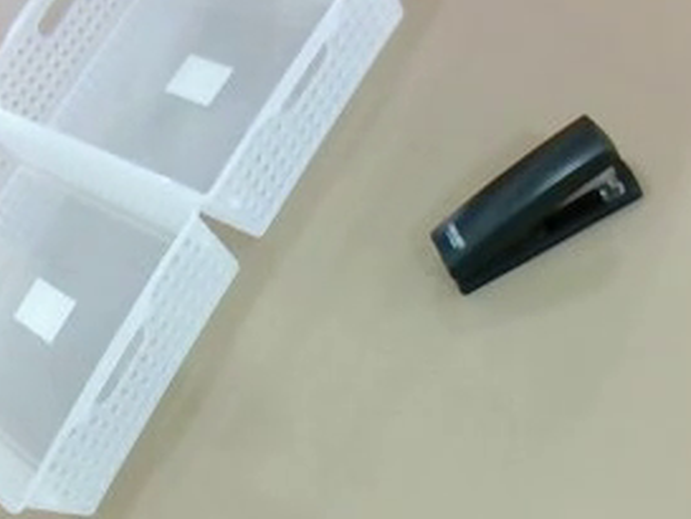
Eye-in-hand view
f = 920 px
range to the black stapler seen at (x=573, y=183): 0.475 m.
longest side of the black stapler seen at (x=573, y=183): 0.109 m.
